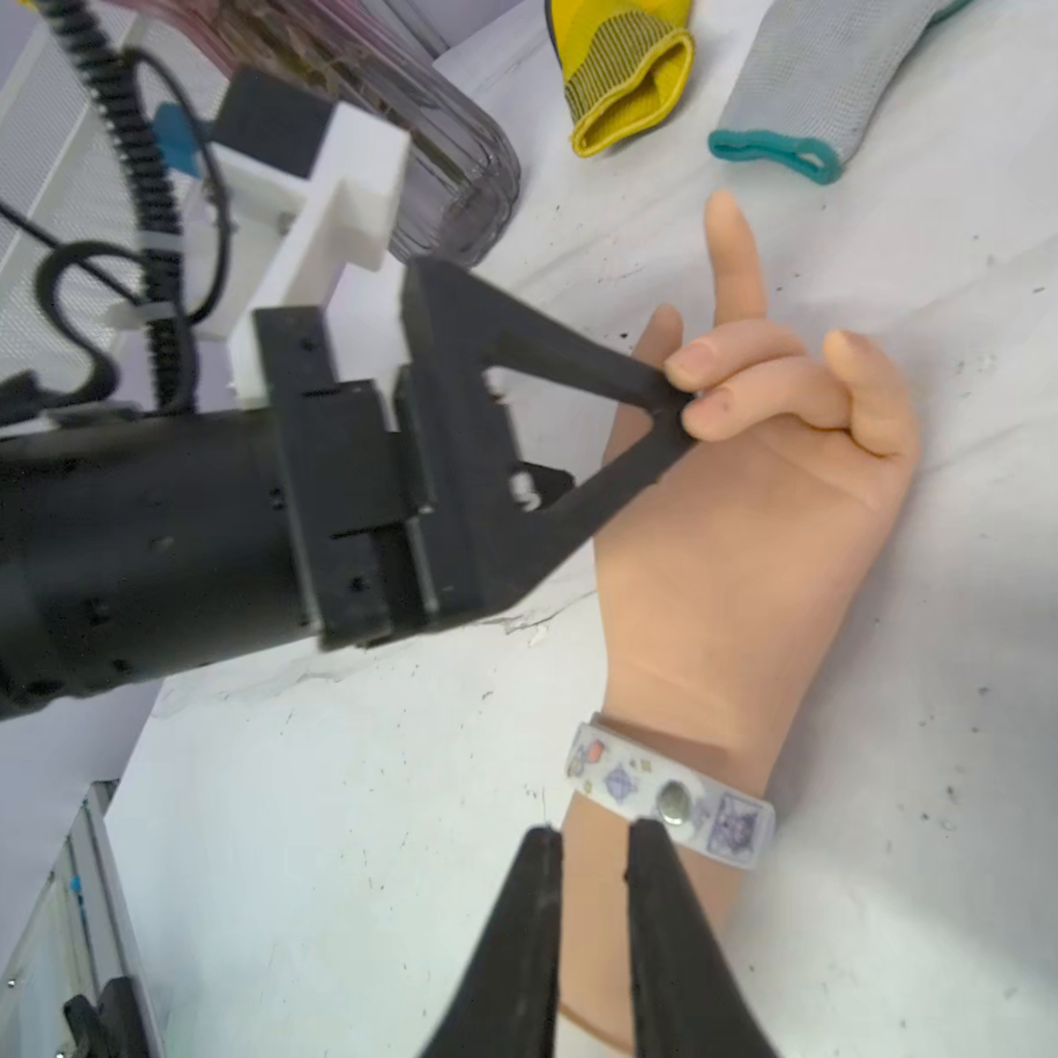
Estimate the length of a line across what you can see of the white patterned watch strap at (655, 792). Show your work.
Actual span ~ 5.3 cm
Edges: (569, 754), (768, 843)
Span in pixels = sqrt((768 - 569)**2 + (843 - 754)**2) = 218 px
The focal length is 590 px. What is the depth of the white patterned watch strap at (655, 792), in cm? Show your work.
Distance = focal length * actual span / span in pixels = 590 * 5.3 / 218 = 14.3 cm
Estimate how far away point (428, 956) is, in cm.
23.0
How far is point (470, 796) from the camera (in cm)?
24.3
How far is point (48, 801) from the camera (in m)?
0.515
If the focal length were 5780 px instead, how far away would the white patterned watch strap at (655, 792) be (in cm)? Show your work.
Distance = focal length * actual span / span in pixels = 5780 * 5.3 / 218 = 140.5 cm
